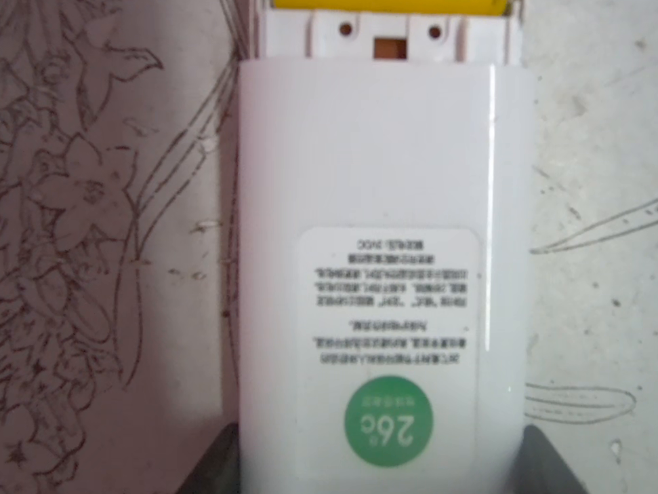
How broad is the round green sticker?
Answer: 1.5 centimetres
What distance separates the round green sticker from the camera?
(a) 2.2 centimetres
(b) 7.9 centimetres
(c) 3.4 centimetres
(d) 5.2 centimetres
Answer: (b) 7.9 centimetres
